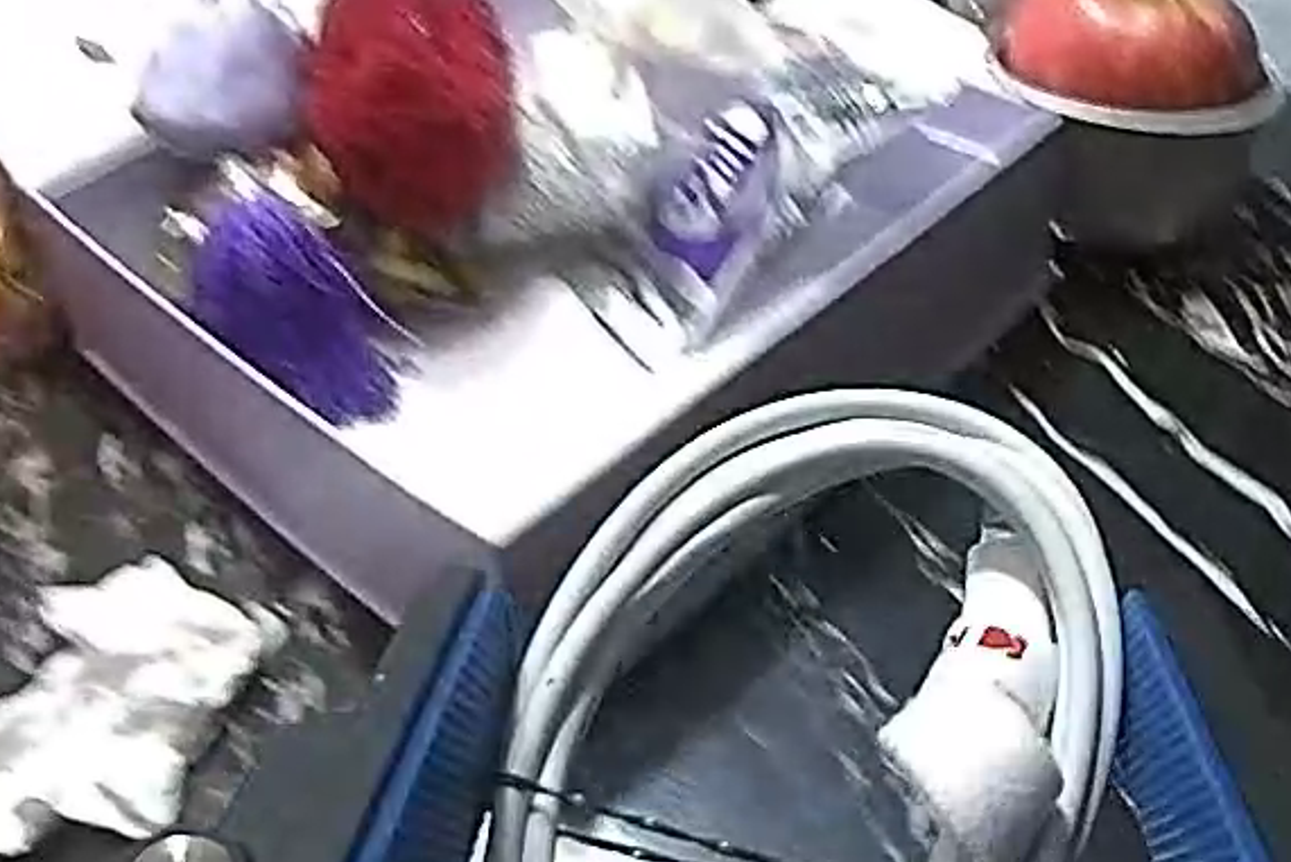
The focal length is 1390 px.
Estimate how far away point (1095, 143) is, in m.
0.402
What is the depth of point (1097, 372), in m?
0.390
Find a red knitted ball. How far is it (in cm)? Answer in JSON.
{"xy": [408, 73], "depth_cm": 37.2}
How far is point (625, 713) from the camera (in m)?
0.293
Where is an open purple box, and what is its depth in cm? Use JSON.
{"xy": [552, 292], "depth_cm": 42.0}
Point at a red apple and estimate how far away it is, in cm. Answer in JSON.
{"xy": [1129, 39], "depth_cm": 39.5}
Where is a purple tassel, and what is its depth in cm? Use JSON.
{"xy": [297, 292], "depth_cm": 36.9}
